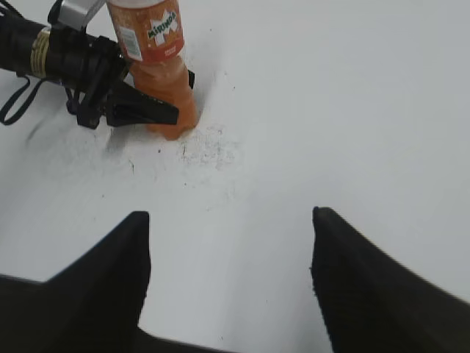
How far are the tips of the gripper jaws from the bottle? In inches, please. 9.0
